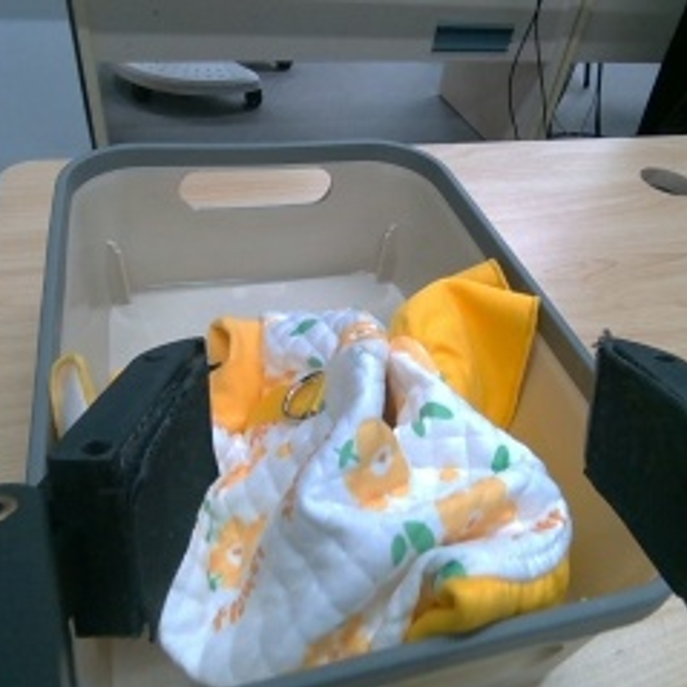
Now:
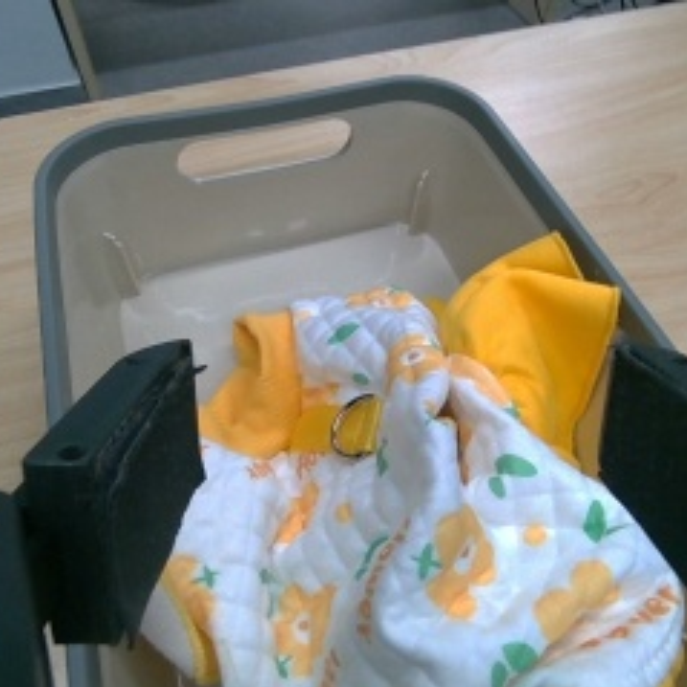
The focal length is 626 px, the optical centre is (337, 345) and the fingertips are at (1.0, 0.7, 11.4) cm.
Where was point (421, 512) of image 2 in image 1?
[347, 416]
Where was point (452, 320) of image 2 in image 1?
[397, 316]
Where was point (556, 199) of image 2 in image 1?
[496, 237]
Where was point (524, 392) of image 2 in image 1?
[452, 367]
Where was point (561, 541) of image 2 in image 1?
[470, 474]
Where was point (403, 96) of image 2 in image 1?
[377, 157]
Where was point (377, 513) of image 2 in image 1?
[312, 440]
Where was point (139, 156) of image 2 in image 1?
[148, 177]
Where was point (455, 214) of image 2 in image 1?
[416, 261]
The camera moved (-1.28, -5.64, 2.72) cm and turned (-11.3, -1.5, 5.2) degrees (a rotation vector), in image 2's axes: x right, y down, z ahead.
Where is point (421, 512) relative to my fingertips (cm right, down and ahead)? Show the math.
Same point in image 1: (347, 416)
Lens distortion: small
Without the rotation = (347, 416) rotated by (11.3, 1.5, -5.2) degrees = (364, 290)
Disparity in y = 290 − 512 = -222 px
Pixels from centre = 290 − 345 = -55 px
Depth = (focal length × move down − pixels from centre × move ahead) / disparity = (626 × (-5.64) − (-55) × 2.72) / (-222) = (-3530.64 − (-149.6)) / (-222) = -3381.04 / (-222) = 15.2 cm
Right of the camera = (x − centre x) × depth / focal length = (421 − 337) × 15.2 / 626 = 2.0 cm
Down from the camera = (y − centre y) × depth / focal length = (512 − 345) × 15.2 / 626 = 4.1 cm
Offset = (right, down, depth) − fingertips = (2.0, 4.1, 15.2) − (1.0, 0.7, 11.4) = (1.0, 3.4, 3.8) cm
Would closing now pinch that exact spot? no
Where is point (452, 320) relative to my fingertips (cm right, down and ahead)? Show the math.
Same point in image 1: (397, 316)
Lens distortion: small
Without the rotation = (397, 316) rotated by (11.3, 1.5, -5.2) degrees = (407, 183)
Disparity in y = 183 − 320 = -137 px
Pixels from centre = 183 − 345 = -162 px
Depth = (focal length × move down − pixels from centre × move ahead) / disparity = (626 × (-5.64) − (-162) × 2.72) / (-137) = (-3530.64 − (-440.64)) / (-137) = -3090 / (-137) = 22.6 cm
Right of the camera = (x − centre x) × depth / focal length = (452 − 337) × 22.6 / 626 = 4.2 cm
Down from the camera = (y − centre y) × depth / focal length = (320 − 345) × 22.6 / 626 = -0.9 cm
Offset = (right, down, depth) − fingertips = (4.2, -0.9, 22.6) − (1.0, 0.7, 11.4) = (3.2, -1.6, 11.2) cm
Would closing now pinch that exact spot? no
